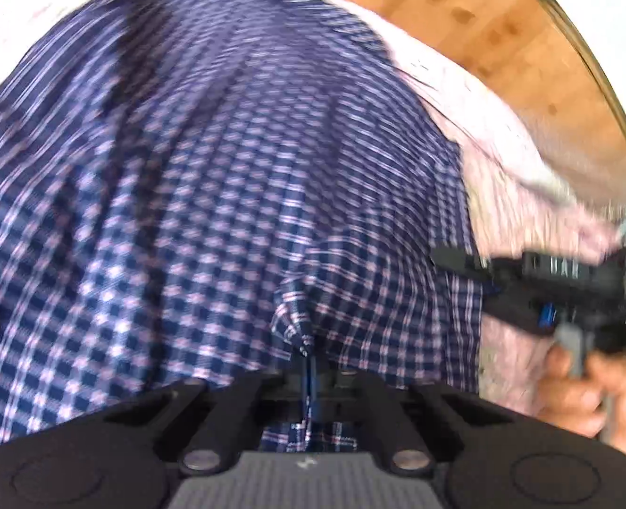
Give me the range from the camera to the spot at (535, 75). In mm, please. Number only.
369

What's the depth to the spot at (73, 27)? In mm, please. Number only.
137

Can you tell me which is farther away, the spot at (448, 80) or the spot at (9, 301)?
spot at (448, 80)

